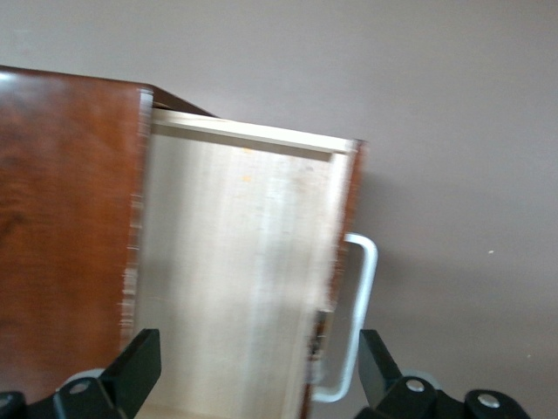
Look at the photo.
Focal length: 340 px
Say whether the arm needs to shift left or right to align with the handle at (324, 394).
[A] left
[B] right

B

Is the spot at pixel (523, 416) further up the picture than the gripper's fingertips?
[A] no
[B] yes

A

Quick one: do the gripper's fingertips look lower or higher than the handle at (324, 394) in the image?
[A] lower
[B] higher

B

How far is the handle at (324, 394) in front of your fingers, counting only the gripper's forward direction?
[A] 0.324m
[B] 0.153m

B

